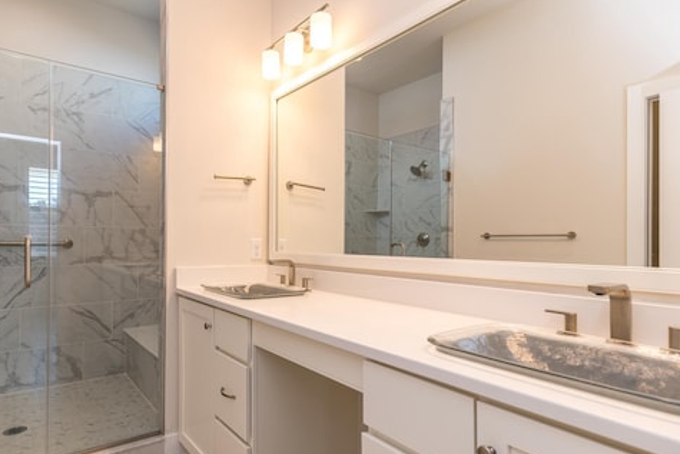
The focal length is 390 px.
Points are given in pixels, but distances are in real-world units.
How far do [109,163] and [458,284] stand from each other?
2256mm

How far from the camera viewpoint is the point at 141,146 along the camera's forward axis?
90.8 inches

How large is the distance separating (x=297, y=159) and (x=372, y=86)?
59 cm

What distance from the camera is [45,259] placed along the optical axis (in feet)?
6.85

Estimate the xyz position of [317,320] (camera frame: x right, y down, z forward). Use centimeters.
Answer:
(-7, 28, 116)

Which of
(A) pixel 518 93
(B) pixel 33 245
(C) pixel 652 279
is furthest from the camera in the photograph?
(B) pixel 33 245

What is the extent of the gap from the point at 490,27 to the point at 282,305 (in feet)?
3.82

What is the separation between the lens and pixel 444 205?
1.44 metres

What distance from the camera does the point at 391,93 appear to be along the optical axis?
165cm

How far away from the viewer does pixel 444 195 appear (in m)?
1.44

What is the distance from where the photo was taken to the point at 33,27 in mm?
2461

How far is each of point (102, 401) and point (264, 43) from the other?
2.26 m

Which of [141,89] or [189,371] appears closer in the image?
[189,371]

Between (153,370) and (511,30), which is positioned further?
(153,370)

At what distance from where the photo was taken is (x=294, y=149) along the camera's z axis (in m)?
2.14

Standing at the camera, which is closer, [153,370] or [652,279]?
[652,279]

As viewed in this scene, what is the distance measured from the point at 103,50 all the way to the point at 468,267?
2.92 m

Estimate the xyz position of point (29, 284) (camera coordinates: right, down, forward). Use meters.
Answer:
(-1.83, 0.34, 2.12)

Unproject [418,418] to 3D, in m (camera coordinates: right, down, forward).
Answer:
(0.15, 0.38, 0.76)

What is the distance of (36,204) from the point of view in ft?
6.96

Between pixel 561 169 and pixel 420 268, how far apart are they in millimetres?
537

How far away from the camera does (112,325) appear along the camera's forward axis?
2360 mm

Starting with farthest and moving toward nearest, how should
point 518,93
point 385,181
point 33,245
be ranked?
point 33,245 > point 385,181 > point 518,93
